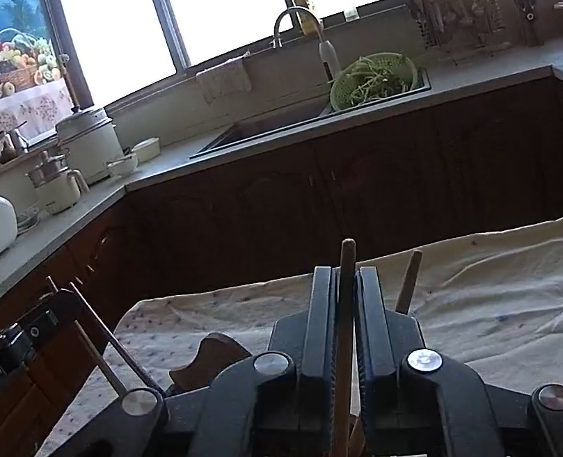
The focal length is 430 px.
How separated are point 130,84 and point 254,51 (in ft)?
2.542

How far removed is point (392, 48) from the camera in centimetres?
148.2

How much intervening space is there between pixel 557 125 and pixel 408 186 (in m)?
0.467

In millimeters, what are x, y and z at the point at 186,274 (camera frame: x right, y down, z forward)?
(-352, 175, 1564)

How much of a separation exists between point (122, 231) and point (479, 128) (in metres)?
1.183

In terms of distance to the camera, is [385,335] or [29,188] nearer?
[385,335]

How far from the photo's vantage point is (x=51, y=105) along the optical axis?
196.5 cm

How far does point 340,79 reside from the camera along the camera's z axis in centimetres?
140.3

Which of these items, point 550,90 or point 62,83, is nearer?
point 550,90

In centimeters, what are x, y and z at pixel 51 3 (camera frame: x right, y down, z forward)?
(-137.0, -119.8, 194.3)

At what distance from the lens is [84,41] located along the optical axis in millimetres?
2061

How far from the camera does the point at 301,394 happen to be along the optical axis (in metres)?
0.080

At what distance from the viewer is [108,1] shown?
6.293ft

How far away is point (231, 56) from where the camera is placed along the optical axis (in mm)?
1845

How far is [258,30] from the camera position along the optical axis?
1.810 metres

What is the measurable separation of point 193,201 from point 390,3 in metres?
1.076

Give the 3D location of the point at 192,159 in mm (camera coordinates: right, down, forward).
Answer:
(-296, -220, 1381)

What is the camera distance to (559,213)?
1082 millimetres

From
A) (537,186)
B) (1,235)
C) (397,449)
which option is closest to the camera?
(397,449)

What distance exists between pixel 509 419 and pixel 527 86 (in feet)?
3.752

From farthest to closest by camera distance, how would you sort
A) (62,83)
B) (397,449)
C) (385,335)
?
(62,83)
(385,335)
(397,449)

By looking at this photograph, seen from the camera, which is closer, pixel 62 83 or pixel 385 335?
pixel 385 335

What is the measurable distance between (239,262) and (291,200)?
1.033ft
